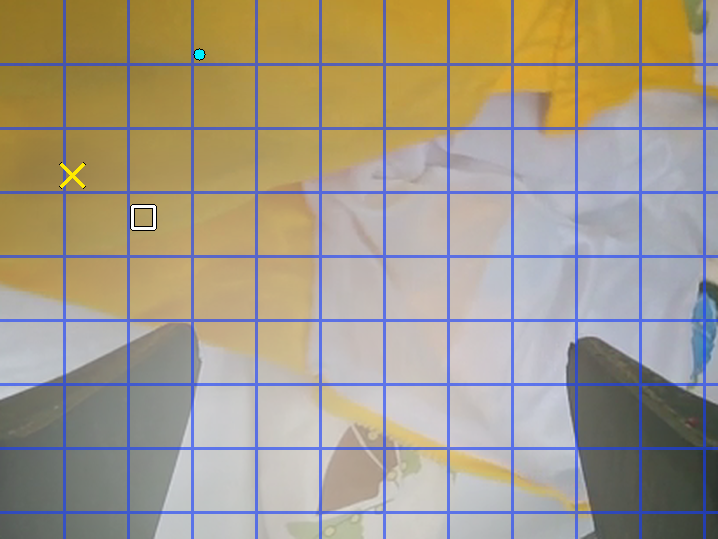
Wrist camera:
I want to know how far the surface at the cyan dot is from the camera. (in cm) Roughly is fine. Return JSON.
{"estimate_cm": 20}
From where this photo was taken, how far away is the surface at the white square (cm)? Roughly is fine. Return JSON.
{"estimate_cm": 22}
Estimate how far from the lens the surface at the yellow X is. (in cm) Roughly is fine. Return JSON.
{"estimate_cm": 21}
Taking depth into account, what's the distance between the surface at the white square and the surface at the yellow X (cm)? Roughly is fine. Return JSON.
{"estimate_cm": 2}
